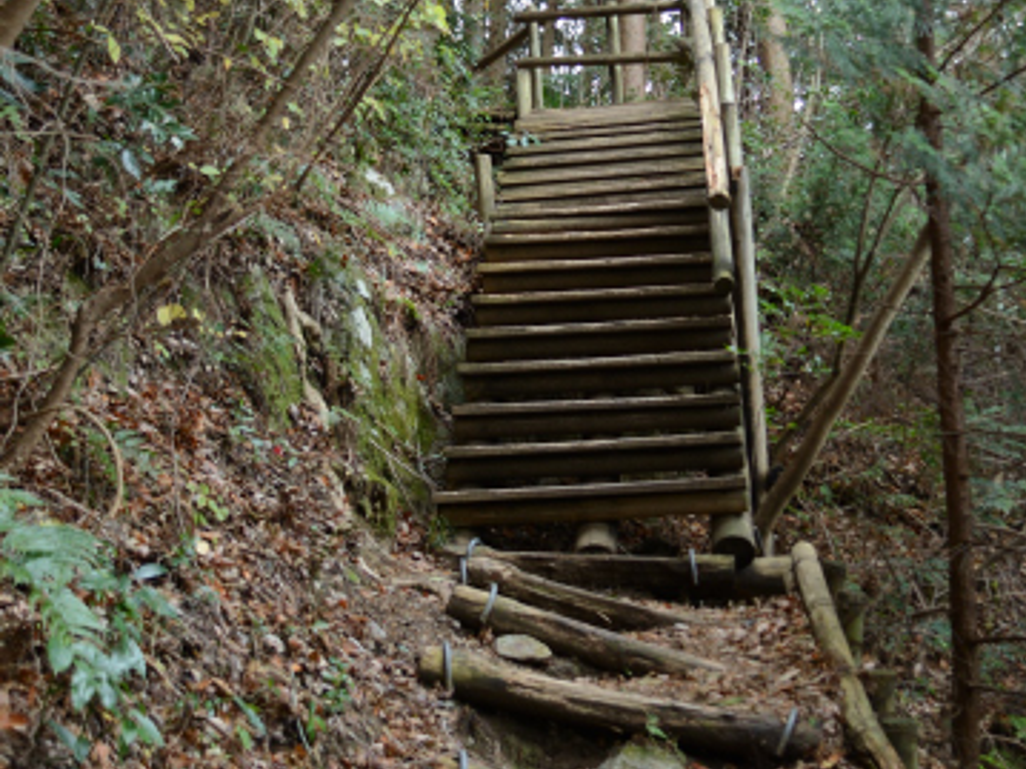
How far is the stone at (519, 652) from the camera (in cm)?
534.8
